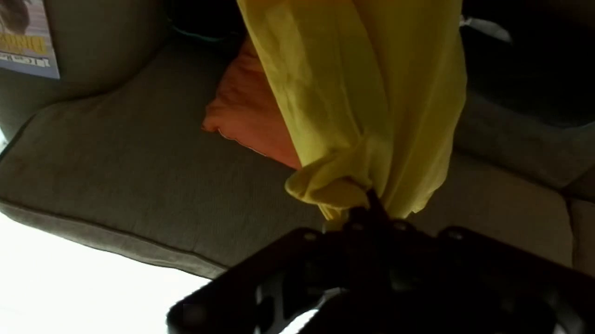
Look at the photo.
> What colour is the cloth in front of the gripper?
The cloth is yellow.
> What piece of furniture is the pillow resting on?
It is resting on a couch with soft cushions.
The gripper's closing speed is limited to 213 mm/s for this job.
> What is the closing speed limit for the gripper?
213 mm/s
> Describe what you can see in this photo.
A dark gripper at the bottom of the view is at the gathered end of a piece of yellow fabric. Behind it is a brownish-grey couch with an orange pillow on it, and part of a magazine or printed cover shows at the upper left. The lighting is dim, apart from a very bright area at the lower left.
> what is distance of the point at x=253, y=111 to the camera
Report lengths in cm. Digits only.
60.4
